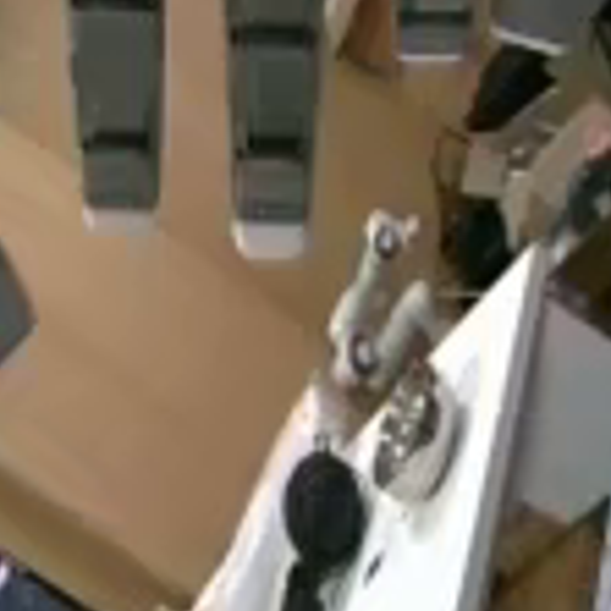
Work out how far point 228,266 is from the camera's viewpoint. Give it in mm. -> about 3056 millimeters
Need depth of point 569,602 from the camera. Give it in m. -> about 1.779 meters
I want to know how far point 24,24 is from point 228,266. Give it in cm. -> about 120.5 centimeters
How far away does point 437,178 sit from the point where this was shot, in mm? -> about 3369 millimeters
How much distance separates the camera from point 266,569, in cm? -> about 102.8 centimeters
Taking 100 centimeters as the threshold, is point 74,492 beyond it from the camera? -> yes
